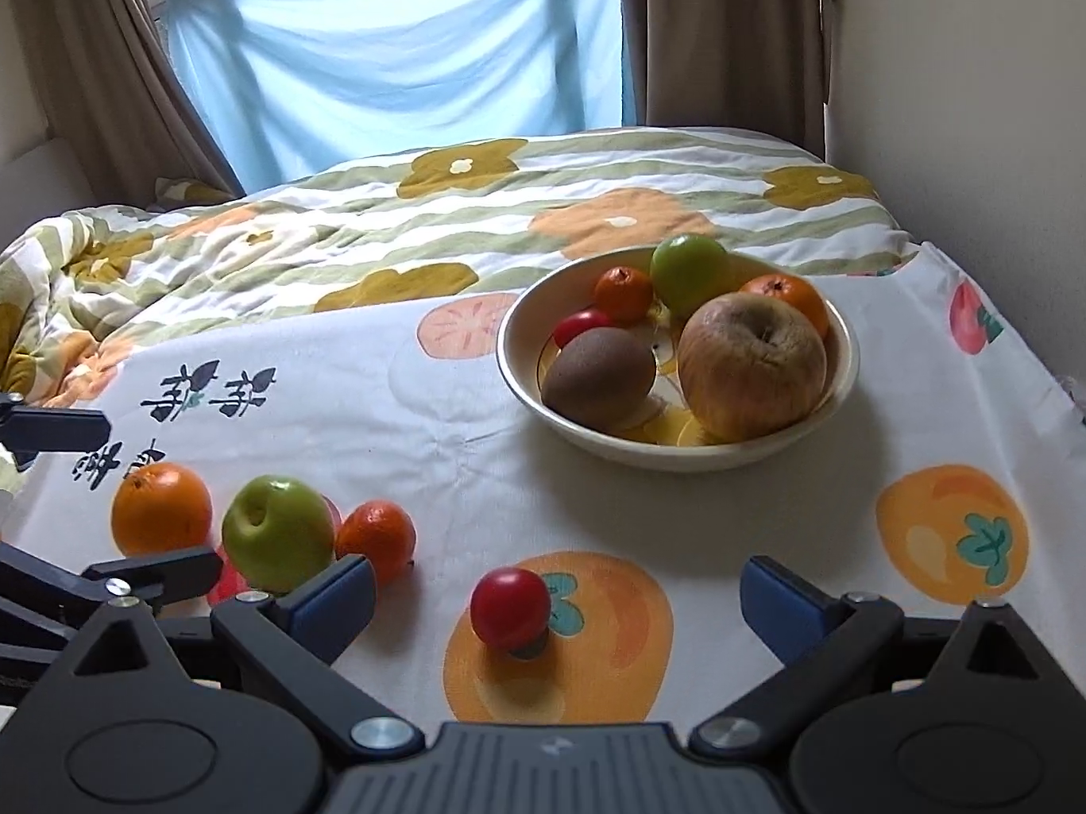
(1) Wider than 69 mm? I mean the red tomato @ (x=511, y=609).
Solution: No
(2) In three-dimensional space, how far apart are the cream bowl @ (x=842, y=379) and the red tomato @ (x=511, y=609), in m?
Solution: 0.193 m
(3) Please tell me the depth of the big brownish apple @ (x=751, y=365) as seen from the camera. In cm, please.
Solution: 24.1 cm
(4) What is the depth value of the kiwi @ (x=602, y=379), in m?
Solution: 0.289 m
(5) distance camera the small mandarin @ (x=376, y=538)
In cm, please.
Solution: 23.8 cm
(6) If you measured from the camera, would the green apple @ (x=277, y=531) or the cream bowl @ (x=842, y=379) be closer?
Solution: The green apple
